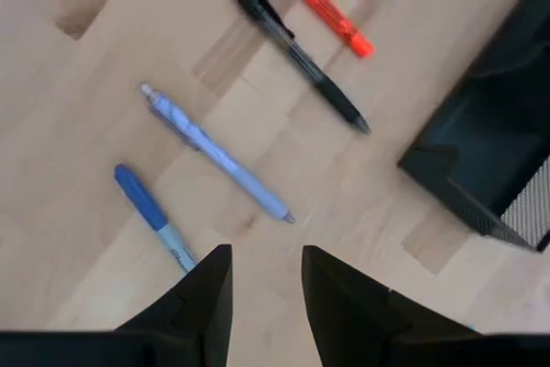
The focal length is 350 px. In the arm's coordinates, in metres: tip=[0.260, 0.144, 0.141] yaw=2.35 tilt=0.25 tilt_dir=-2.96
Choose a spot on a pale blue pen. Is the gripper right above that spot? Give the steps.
Pale blue pen: at (162, 105)
Going straight down, the gripper lands at: (216, 191)
Error right in the picture ≈ -0.037 m
Error up in the picture ≈ 0.059 m
Picture right, in the arm's axes = (cos(yaw), sin(yaw)) = (cos(2.35), sin(2.35)) = (-0.703, 0.711)
Picture up, in the arm's axes = (-sin(yaw), cos(yaw)) = (-0.711, -0.703)
Move = error right * picture right + error up * picture up = -0.037 * (-0.703, 0.711) + 0.059 * (-0.711, -0.703) = (-0.016, -0.068) m
Goal = tip + move = (0.260, 0.144) + (-0.016, -0.068) = (0.244, 0.076) m
Length of the move = sqrt((-0.016)^2 + (-0.068)^2) = 0.070 m
Lined up (within 0.02 m)? 0.070 >= 0.02, so no
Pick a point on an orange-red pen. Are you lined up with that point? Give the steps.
Orange-red pen: at (354, 33)
Going straight down, the gripper lands at: (216, 191)
Error right in the picture ≈ 0.096 m
Error up in the picture ≈ 0.112 m
Picture right, in the arm's axes = (cos(yaw), sin(yaw)) = (cos(2.35), sin(2.35)) = (-0.703, 0.711)
Picture up, in the arm's axes = (-sin(yaw), cos(yaw)) = (-0.711, -0.703)
Move = error right * picture right + error up * picture up = 0.096 * (-0.703, 0.711) + 0.112 * (-0.711, -0.703) = (-0.147, -0.010) m
Goal = tip + move = (0.260, 0.144) + (-0.147, -0.010) = (0.113, 0.134) m
Length of the move = sqrt((-0.147)^2 + (-0.010)^2) = 0.147 m
Lined up (within 0.02 m)? 0.147 >= 0.02, so no
